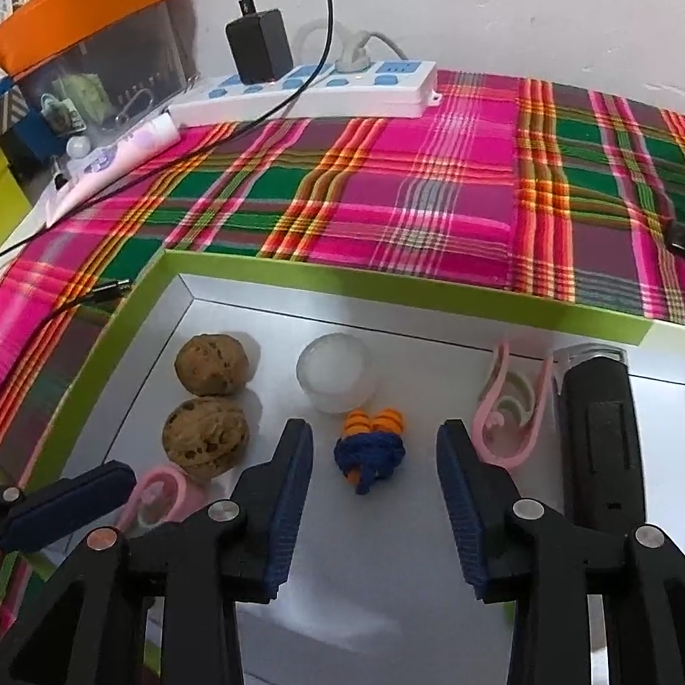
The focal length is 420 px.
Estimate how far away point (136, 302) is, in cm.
16.1
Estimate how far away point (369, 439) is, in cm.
12.9
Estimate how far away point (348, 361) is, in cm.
14.3
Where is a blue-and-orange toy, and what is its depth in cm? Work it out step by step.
Location: (367, 454)
Endpoints: (333, 452), (404, 450)
Size in pixels = √((404 − 333)² + (452 − 450)²) = 71 px
Physical size ≈ 2.3 cm
Distance = focal length × physical size ÷ size in pixels = 420 × 2.3 ÷ 71 = 13.6 cm
